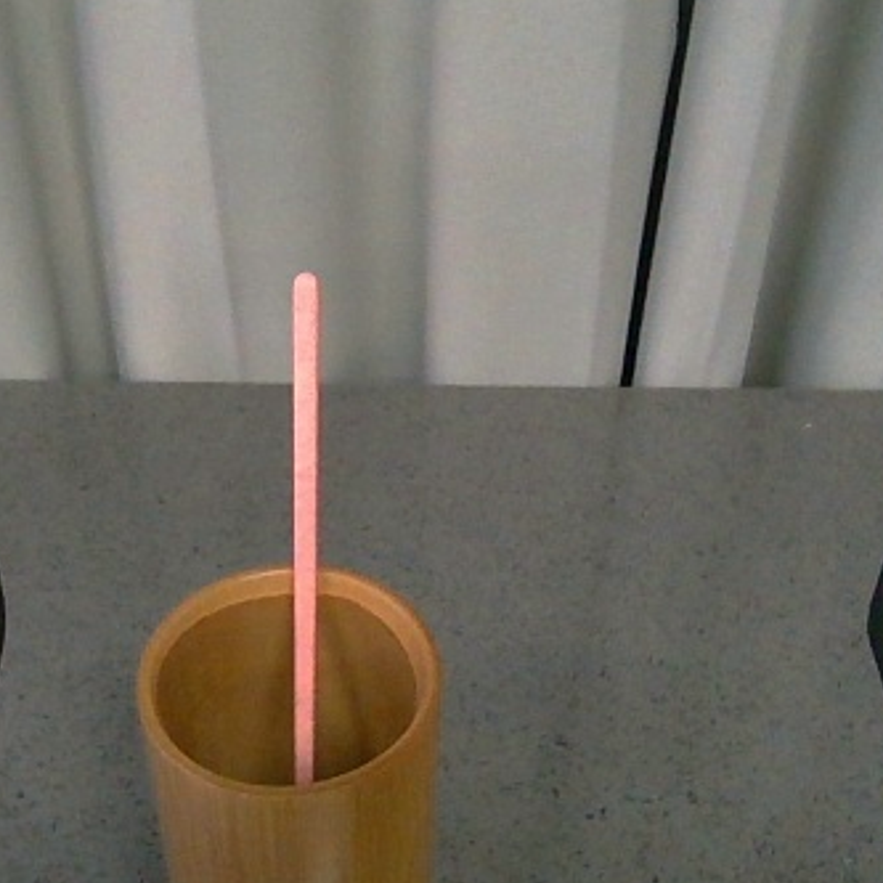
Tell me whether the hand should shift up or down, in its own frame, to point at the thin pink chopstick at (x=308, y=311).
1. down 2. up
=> 1. down
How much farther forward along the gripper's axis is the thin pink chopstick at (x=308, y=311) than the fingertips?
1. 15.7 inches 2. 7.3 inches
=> 2. 7.3 inches
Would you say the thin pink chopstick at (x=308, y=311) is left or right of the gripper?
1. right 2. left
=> 2. left
